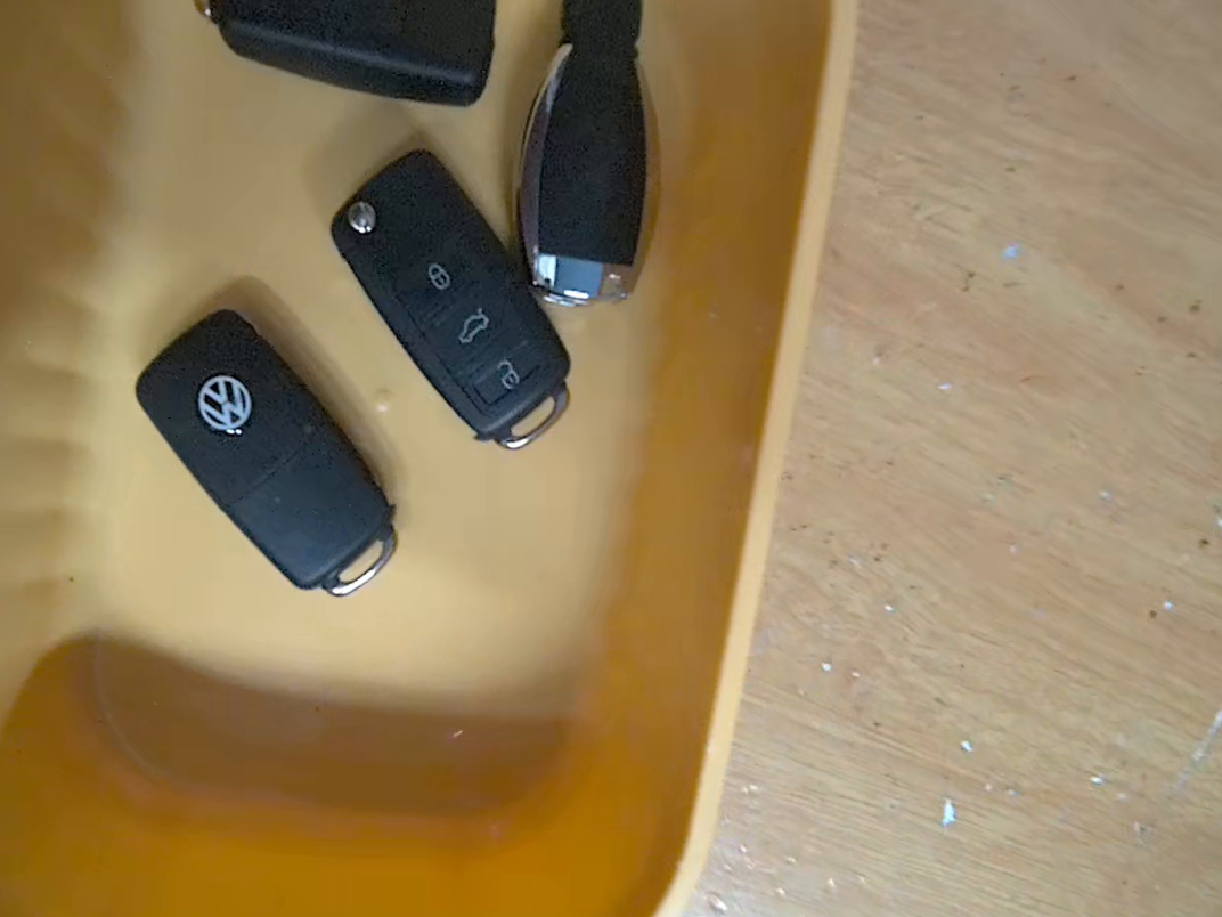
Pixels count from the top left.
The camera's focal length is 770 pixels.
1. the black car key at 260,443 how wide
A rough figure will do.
3 centimeters.
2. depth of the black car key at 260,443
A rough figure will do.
19 centimeters.
